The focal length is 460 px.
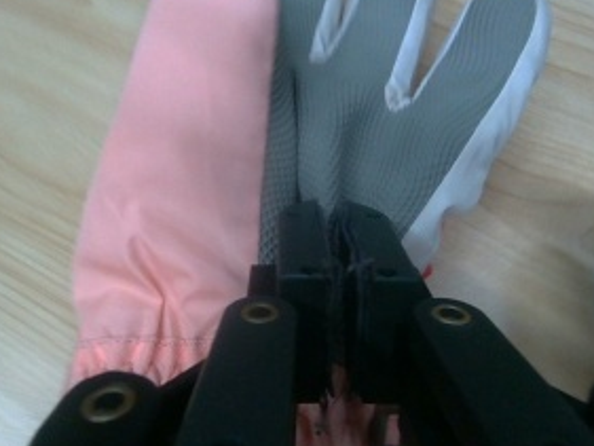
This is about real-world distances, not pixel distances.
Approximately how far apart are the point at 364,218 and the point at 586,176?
0.295 feet

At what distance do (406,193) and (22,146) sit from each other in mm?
131

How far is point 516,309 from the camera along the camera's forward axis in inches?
5.06

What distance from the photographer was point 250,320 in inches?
2.76

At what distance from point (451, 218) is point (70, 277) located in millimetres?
116

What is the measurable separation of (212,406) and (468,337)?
3.7 centimetres

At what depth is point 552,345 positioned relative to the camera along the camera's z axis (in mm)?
125

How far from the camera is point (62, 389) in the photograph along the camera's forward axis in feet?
0.403

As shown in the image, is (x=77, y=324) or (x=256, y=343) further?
(x=77, y=324)

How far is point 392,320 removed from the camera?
0.077m

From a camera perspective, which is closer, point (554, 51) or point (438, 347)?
point (438, 347)

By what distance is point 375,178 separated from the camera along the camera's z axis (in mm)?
114

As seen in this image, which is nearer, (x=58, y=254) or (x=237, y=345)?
(x=237, y=345)

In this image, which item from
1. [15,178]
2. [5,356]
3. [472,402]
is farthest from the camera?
[15,178]

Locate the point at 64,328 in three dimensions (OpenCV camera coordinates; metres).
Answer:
(-0.067, 0.031, 0.130)

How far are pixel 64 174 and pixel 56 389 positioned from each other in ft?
0.225

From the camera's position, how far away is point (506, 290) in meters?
0.131

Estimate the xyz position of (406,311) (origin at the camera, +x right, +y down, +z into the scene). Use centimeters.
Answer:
(1.8, 1.4, 7.5)

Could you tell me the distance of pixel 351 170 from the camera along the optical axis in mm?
116

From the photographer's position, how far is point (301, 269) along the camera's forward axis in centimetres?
7.8

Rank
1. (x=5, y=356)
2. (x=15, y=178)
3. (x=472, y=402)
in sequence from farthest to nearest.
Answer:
(x=15, y=178)
(x=5, y=356)
(x=472, y=402)

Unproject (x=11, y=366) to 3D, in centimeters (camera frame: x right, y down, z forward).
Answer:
(-8.1, 4.1, 12.6)
